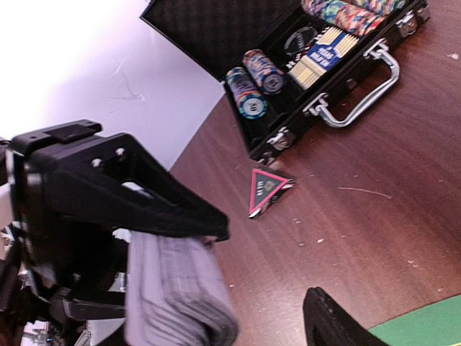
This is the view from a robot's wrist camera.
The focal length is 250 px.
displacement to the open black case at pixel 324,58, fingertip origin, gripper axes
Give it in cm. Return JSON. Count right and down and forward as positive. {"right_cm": 10.9, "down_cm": -10.9, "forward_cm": 23.3}
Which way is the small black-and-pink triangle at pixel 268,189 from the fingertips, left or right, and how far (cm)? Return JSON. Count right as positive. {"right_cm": 3.8}
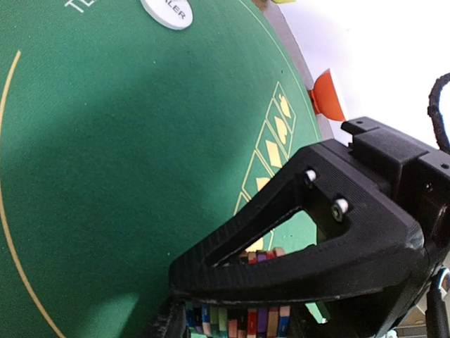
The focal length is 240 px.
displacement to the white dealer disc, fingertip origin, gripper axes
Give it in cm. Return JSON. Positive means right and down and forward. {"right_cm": -4.5, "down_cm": -13.1, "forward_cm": 9.6}
